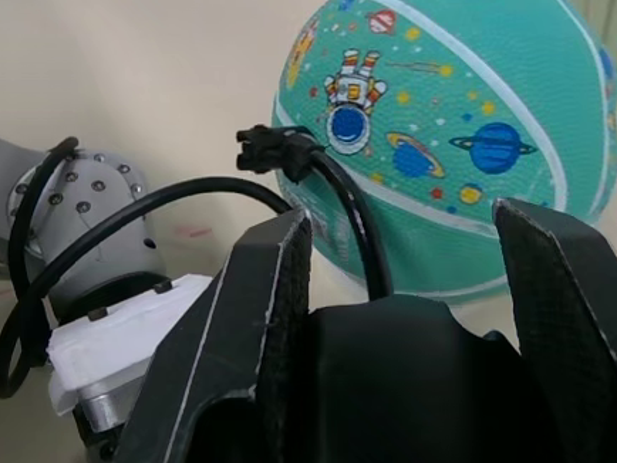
**Question:** Camera distance of point (4, 387)? A rough figure will do.
**Answer:** 0.23 m

**Question:** Quick check: how far is point (105, 74) from point (31, 166)? A rough figure will do.
**Answer:** 0.22 m

**Question:** does point (511, 246) sit closer to the lens than point (105, 74) does
**Answer:** Yes

**Question:** In this image, is point (115, 414) over 0.26 m away from the camera?
**Answer:** No

**Question:** Find the distance between point (258, 368) and the camera. A rough figure will do.
**Answer:** 0.06 m

